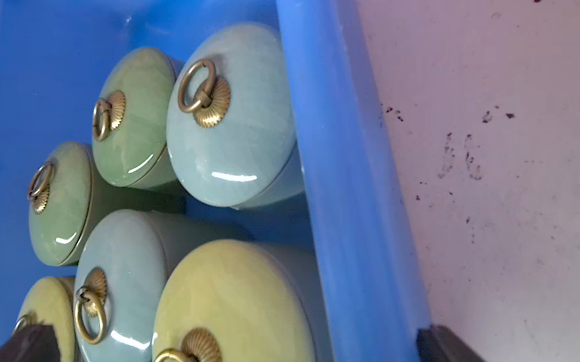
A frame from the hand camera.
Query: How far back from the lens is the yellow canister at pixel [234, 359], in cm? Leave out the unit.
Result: 14.5
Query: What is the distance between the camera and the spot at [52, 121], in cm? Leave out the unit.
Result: 31.1
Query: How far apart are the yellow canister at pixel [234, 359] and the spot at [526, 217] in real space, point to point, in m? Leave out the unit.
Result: 0.138
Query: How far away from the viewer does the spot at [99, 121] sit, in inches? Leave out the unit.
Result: 8.7
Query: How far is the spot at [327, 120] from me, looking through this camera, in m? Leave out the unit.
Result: 0.107
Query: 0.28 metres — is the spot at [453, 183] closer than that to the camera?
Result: yep
